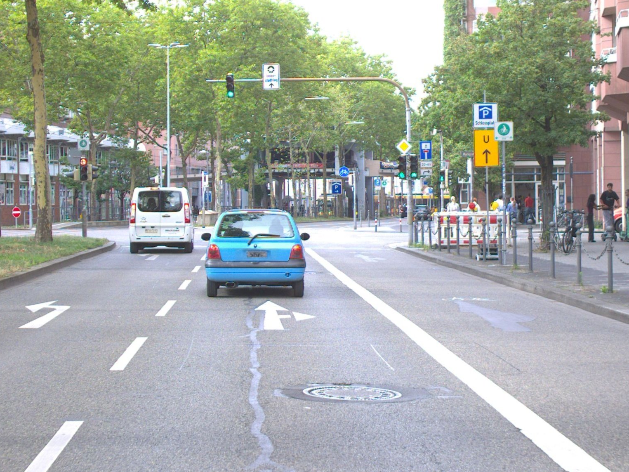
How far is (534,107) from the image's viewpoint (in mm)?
38308

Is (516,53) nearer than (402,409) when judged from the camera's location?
No

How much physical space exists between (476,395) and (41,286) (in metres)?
13.7

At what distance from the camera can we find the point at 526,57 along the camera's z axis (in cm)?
3701

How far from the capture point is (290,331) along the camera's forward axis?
16.0 m

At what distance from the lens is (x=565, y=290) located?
2250cm

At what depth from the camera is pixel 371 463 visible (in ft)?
26.9

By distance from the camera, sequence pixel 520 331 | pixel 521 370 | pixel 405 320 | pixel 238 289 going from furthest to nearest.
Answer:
pixel 238 289 > pixel 405 320 > pixel 520 331 > pixel 521 370

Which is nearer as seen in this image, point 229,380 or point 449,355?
point 229,380

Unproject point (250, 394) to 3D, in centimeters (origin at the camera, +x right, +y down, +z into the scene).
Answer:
(-49, 121, 1087)

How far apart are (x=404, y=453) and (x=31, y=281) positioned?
1692cm

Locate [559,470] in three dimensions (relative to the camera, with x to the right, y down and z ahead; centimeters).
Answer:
(139, 133, 806)

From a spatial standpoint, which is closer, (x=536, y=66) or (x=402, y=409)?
(x=402, y=409)

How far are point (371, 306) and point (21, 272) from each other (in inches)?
316

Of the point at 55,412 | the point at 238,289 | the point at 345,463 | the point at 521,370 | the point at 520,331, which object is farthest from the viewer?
the point at 238,289

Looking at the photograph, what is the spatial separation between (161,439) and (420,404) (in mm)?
2366

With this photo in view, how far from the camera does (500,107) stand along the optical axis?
3370 centimetres

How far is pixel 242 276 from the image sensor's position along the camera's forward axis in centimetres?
2144

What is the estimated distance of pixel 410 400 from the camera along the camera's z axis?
35.5 ft

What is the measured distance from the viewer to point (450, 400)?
35.2ft

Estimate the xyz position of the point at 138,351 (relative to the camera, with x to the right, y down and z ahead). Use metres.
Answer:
(-1.72, 1.12, 13.80)

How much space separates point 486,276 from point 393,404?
1749 centimetres

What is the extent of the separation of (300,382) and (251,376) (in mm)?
475
